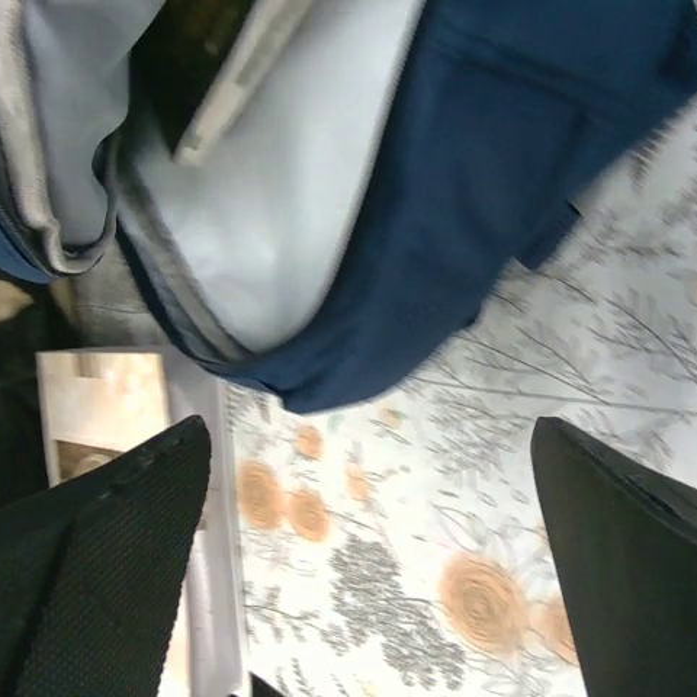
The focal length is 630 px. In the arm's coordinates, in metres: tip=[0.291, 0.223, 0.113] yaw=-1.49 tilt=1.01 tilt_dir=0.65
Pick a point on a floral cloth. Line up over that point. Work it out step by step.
Floral cloth: at (626, 363)
Spot straight below the gripper: (569, 386)
Gap right in the image: about 0.021 m
Gap up in the image: about 0.009 m
Image right, in the arm's axes = (cos(yaw), sin(yaw)) = (cos(-1.49), sin(-1.49)) = (0.081, -0.997)
Image up, in the arm's axes = (-sin(yaw), cos(yaw)) = (0.997, 0.081)
Move = gap right * image right + gap up * image up = 0.021 * (0.081, -0.997) + 0.009 * (0.997, 0.081) = (0.011, -0.020) m
New position = tip + move = (0.291, 0.223) + (0.011, -0.020) = (0.302, 0.203) m
Distance to move = sqrt(0.011^2 + (-0.020)^2) = 0.023 m
Lined up to begin with (within 0.02 m)? 0.023 >= 0.02, so no
